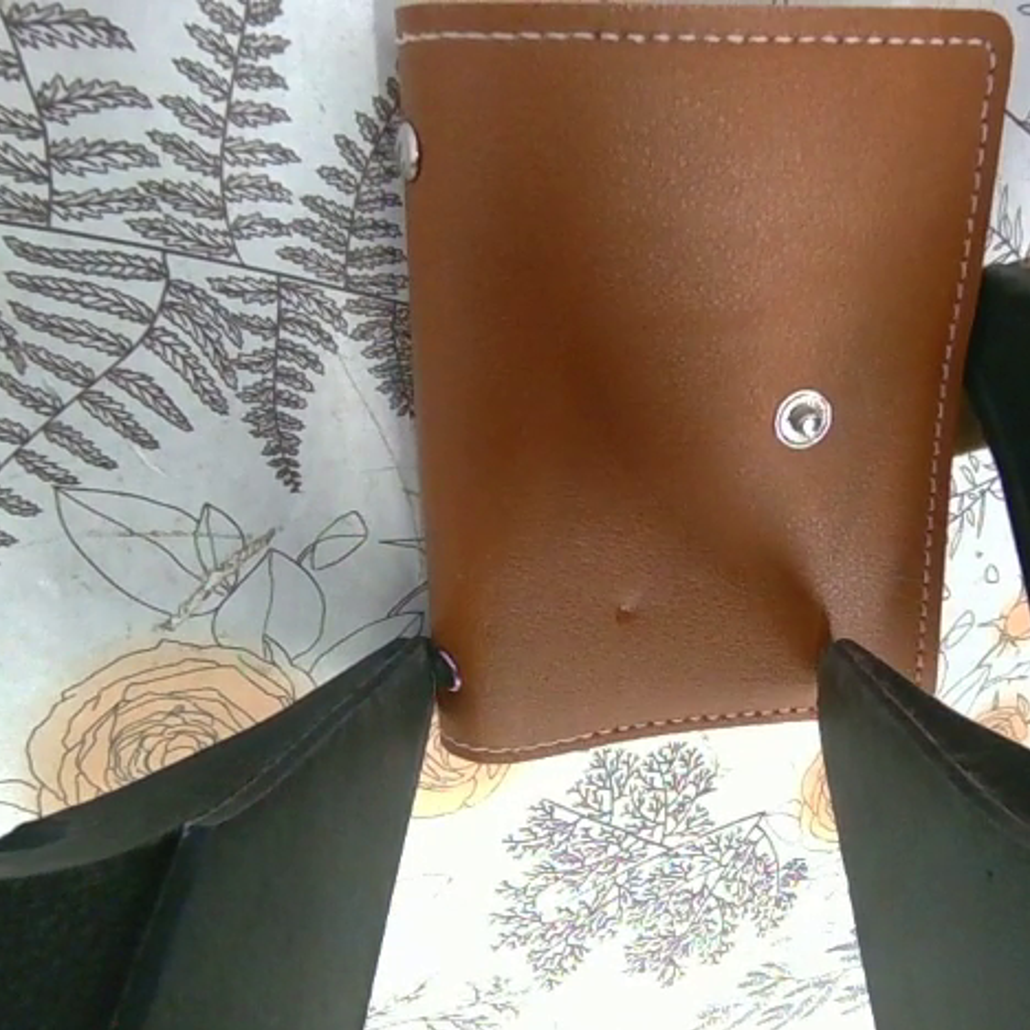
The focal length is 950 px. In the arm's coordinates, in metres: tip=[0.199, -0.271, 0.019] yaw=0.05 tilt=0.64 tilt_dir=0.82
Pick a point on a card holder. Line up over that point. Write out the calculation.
Card holder: at (700, 188)
Where the gripper would land: (624, 656)
Offset right in the picture ≈ 0.009 m
Offset up in the picture ≈ 0.070 m
Picture right, in the arm's axes = (cos(yaw), sin(yaw)) = (cos(0.05), sin(0.05)) = (0.999, 0.050)
Picture up, in the arm's axes = (-sin(yaw), cos(yaw)) = (-0.050, 0.999)
Move = offset right * picture right + offset up * picture up = 0.009 * (0.999, 0.050) + 0.070 * (-0.050, 0.999) = (0.005, 0.070) m
New position = tip + move = (0.199, -0.271) + (0.005, 0.070) = (0.204, -0.201) m
Length of the move = sqrt(0.005^2 + 0.070^2) = 0.070 m
Lined up already (within 0.02 m)? 0.070 >= 0.02, so no
